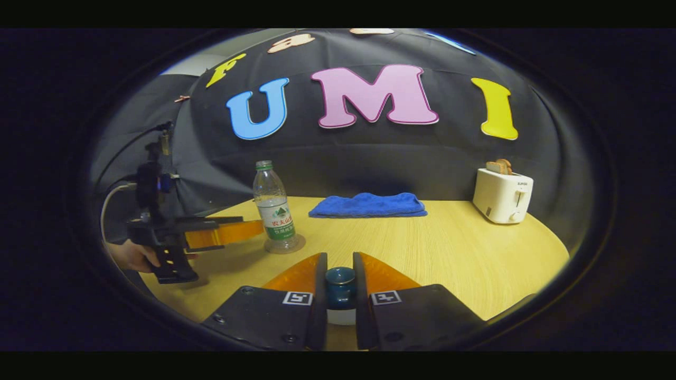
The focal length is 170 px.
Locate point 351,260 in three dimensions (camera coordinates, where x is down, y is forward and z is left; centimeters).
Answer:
(14.7, 30.6, -2.4)

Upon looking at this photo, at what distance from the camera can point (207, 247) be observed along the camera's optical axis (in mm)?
182

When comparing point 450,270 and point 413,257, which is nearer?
point 450,270

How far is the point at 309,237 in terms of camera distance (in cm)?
41.1

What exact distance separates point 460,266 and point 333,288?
276 mm

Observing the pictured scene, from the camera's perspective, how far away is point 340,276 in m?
0.10

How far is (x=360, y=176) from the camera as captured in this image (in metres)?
0.60

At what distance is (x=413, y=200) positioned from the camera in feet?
1.74

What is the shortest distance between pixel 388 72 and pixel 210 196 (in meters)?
1.13

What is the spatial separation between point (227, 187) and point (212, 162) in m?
0.21

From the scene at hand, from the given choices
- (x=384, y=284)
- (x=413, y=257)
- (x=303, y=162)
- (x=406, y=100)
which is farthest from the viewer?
(x=303, y=162)

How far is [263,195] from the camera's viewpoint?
1.030 feet

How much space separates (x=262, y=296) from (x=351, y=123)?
556mm

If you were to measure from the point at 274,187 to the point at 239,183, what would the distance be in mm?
596

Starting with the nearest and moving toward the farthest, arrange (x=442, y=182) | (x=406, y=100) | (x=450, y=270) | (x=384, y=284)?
(x=384, y=284) < (x=450, y=270) < (x=406, y=100) < (x=442, y=182)

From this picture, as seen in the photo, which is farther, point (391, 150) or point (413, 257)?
point (391, 150)

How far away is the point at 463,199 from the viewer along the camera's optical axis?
1.705ft

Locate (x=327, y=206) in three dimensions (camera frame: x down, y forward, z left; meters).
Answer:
(0.045, 0.569, 0.040)

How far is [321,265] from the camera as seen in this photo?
11.7 cm

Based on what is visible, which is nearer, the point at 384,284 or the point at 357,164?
the point at 384,284

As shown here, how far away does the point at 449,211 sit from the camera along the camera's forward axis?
46.1 centimetres

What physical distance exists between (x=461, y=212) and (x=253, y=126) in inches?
34.15

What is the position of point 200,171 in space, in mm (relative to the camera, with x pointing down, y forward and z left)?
(-155, 741, 817)
